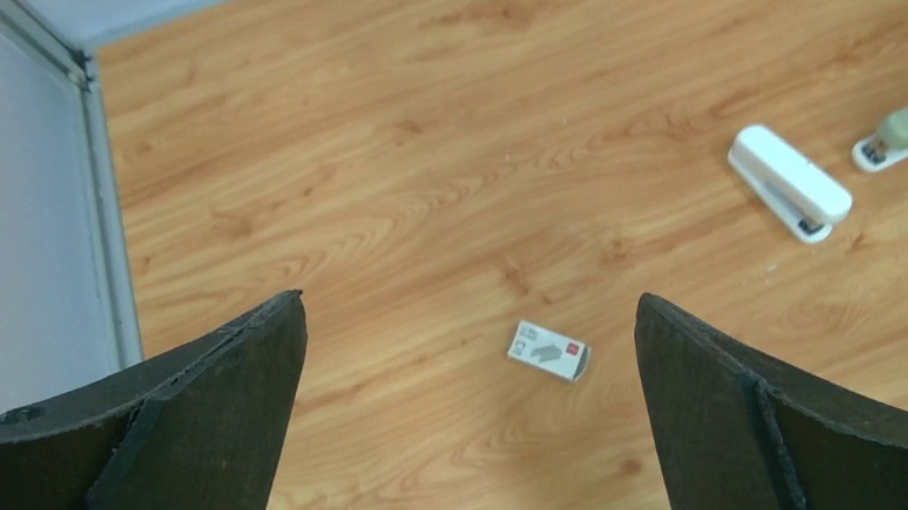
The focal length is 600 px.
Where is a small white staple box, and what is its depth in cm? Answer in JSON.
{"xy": [542, 347], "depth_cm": 46.4}
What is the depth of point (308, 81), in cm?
59.8
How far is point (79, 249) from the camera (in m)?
0.562
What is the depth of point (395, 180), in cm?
54.8
